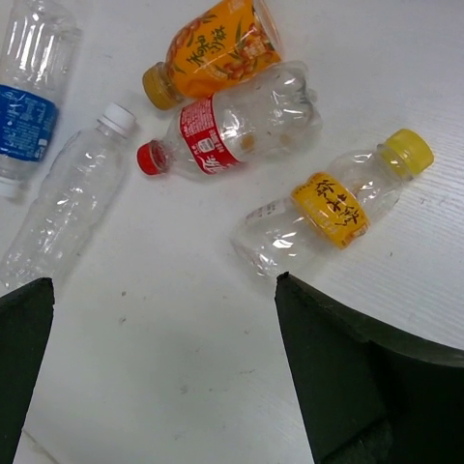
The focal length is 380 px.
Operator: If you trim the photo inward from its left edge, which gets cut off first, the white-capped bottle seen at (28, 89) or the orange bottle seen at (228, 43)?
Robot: the white-capped bottle
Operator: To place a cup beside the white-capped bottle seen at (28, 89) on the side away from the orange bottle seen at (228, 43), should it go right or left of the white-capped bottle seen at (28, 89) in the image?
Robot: left
